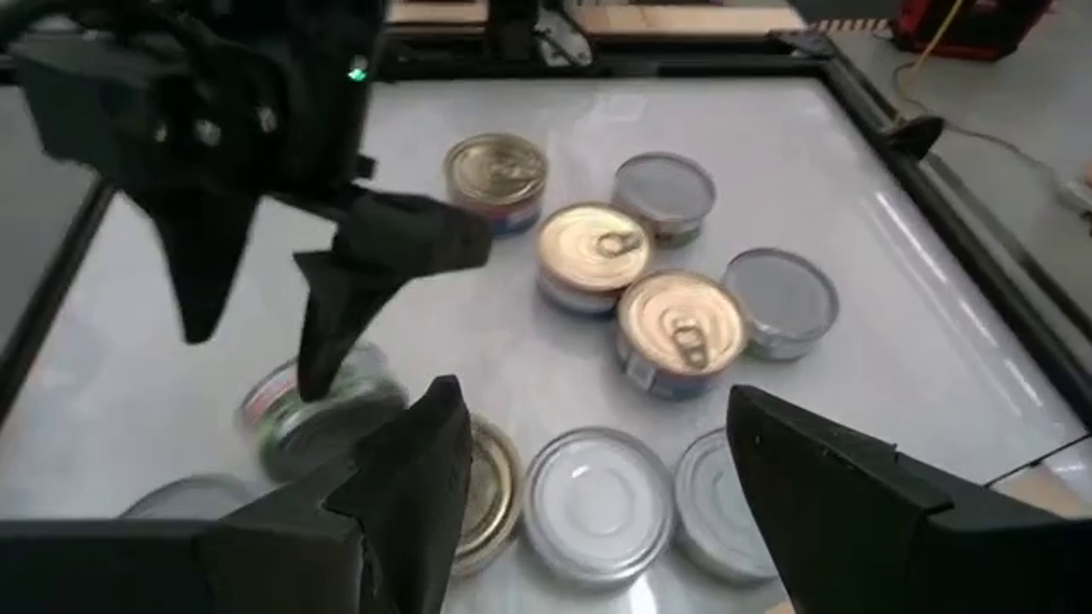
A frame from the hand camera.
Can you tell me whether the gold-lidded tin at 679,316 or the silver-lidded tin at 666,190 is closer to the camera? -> The gold-lidded tin.
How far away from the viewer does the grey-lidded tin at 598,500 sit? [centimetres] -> 30.3 centimetres.
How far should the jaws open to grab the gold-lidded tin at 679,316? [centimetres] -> 8.4 centimetres.
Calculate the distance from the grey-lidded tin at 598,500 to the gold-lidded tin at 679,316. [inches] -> 5.3 inches.
